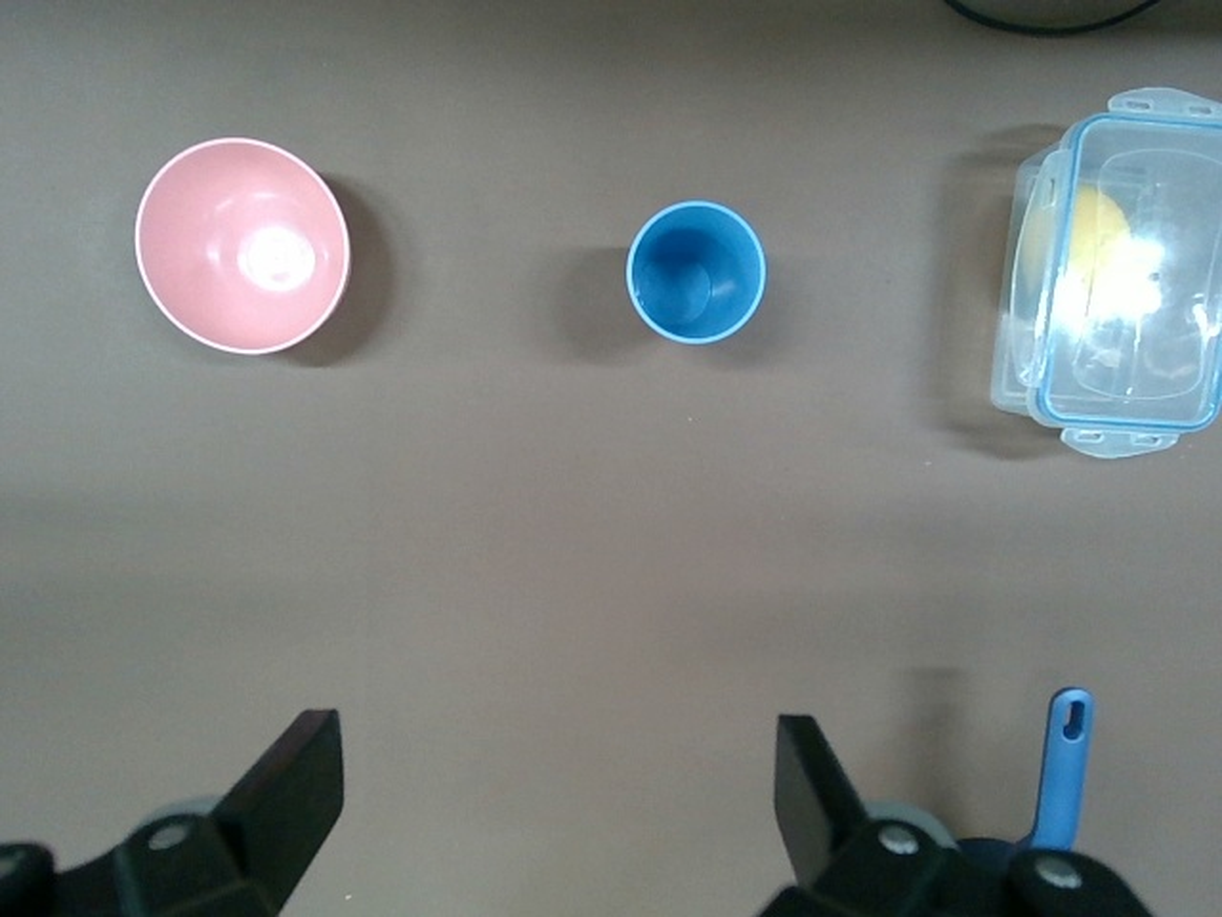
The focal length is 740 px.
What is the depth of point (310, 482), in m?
0.550
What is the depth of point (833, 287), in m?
0.549
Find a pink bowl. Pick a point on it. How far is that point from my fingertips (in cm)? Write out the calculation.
Where the fingertips would meet: pixel (567, 730), depth ~ 16.4 cm
Pink bowl: pixel (243, 256), depth ~ 51.0 cm
Forward = object depth - fingertip depth = 51.0 - 16.4 = 34.6 cm
Right of the fingertips ~ -24.8 cm
Down from the fingertips ~ -20.2 cm
Distance = sqrt(forward**2 + right**2 + down**2) = sqrt(34.6**2 + (-24.8)**2 + (-20.2)**2) = 47.1 cm
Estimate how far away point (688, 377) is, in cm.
55.3
